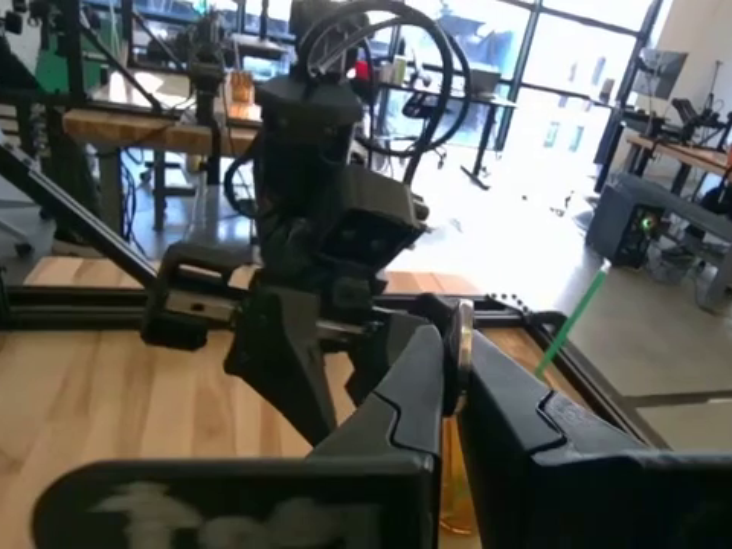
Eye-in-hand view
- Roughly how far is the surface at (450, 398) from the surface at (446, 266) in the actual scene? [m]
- 2.952 meters
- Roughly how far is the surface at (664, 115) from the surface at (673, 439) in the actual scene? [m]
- 2.910 meters
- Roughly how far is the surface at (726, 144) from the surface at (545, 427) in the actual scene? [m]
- 4.300 meters
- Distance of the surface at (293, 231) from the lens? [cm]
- 29.9 centimeters
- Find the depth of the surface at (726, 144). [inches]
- 132.0 inches
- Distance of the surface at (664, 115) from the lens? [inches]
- 146.6 inches
